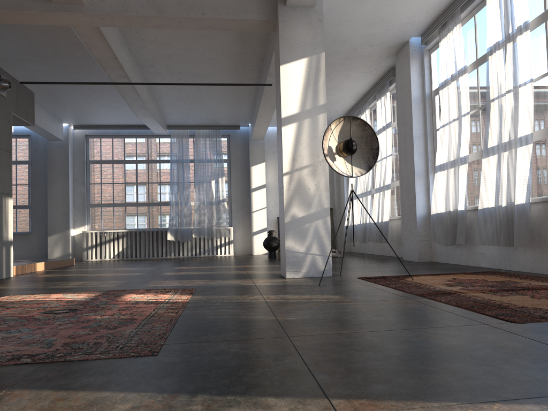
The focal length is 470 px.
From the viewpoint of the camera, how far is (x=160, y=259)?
42.0ft

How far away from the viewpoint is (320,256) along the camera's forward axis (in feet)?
19.6

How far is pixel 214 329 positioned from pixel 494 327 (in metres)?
1.54

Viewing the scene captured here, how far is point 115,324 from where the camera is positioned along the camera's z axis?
2.94 metres

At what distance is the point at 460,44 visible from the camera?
7083 millimetres

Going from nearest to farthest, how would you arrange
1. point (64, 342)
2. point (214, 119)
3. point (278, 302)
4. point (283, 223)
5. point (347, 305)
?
point (64, 342)
point (347, 305)
point (278, 302)
point (283, 223)
point (214, 119)

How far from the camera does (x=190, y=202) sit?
1417 cm

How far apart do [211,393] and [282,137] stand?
4.66 m

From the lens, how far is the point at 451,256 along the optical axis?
7612mm

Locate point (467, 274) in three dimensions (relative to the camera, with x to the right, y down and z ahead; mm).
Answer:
(2054, 690, 5599)

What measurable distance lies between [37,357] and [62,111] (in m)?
11.8

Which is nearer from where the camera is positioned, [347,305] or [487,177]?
[347,305]

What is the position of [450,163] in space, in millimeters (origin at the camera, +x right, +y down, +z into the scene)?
(2471, -829, 7501)

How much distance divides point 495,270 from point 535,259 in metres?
0.63

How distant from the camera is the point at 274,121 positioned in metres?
14.2

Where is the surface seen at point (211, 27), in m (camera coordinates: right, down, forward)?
(-1.12, -2.53, 6.35)

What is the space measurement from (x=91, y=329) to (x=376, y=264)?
5931 mm

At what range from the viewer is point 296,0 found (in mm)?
5940

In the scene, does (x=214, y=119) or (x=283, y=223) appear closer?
(x=283, y=223)

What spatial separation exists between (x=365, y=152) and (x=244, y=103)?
7.13 m

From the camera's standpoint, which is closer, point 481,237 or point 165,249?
point 481,237

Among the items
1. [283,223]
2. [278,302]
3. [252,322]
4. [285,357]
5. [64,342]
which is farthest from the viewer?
[283,223]

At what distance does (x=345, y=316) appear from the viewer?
3.03 m
